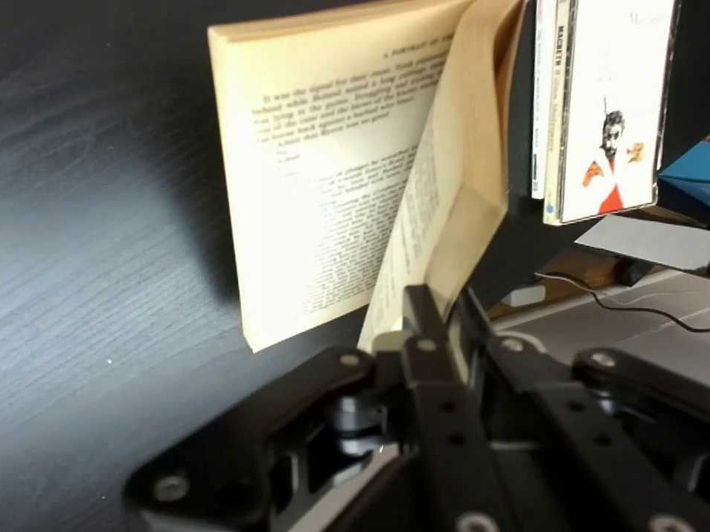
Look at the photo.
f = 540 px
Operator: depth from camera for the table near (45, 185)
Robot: Roughly 10 in.
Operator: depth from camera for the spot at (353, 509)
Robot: Roughly 3 in.
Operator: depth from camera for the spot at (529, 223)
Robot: Roughly 17 in.
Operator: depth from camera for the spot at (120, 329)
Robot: Roughly 11 in.
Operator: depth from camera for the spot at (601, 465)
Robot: Roughly 3 in.
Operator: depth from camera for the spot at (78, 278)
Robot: Roughly 11 in.
